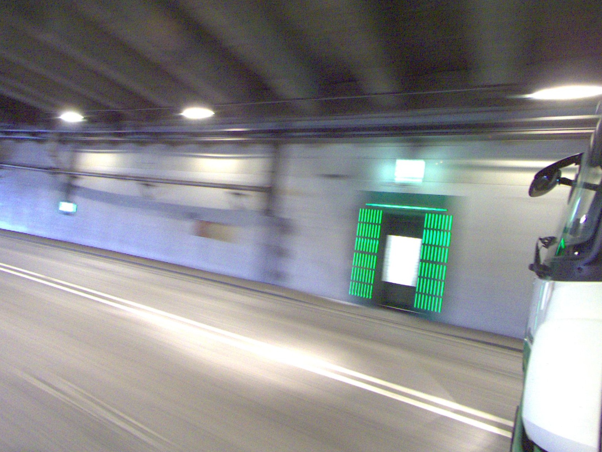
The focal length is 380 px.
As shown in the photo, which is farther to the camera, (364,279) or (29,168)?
(29,168)

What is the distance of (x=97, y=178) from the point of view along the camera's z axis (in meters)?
14.7

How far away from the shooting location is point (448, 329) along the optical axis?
25.6 feet

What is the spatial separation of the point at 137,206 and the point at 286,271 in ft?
21.5

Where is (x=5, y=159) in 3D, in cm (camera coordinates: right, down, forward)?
(-1341, -288, 1713)

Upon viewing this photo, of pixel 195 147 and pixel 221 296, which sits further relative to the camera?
pixel 195 147

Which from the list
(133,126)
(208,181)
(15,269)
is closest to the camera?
(15,269)

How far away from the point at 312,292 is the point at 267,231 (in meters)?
2.15

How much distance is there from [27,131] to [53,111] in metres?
3.78

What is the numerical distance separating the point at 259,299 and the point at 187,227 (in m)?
5.07

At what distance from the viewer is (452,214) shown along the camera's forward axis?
8592 mm

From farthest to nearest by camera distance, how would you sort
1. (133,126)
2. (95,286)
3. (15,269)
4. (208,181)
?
(133,126)
(208,181)
(15,269)
(95,286)

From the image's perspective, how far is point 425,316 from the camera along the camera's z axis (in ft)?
28.3

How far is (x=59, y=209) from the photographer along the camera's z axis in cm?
1540

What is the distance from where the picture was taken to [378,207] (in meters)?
9.41

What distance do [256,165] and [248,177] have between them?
1.39ft

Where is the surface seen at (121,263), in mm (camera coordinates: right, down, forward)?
(-5373, 1084, 11306)

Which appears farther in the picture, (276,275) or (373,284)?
(276,275)

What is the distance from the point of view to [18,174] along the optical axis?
16655 millimetres

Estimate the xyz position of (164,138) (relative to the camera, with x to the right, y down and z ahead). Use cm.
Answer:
(-476, -293, 1332)

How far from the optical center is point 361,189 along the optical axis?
9.73 m

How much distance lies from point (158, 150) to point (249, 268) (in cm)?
562

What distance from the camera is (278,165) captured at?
1140cm
